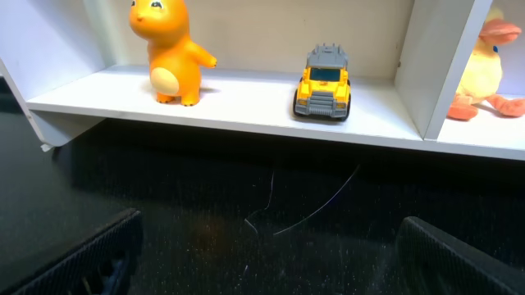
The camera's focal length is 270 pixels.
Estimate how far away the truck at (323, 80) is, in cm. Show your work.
Actual span ≈ 5.3 cm
Endpoints: (300, 78), (349, 83)
Apparent span = sqrt((349 - 300)^2 + (83 - 78)^2) = 49 px
Distance from the camera = focal length * actual span / apparent span = 270 * 5.3 / 49 = 29.2 cm
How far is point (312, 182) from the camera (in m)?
0.357
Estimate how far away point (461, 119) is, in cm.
29.7
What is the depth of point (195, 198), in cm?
33.6
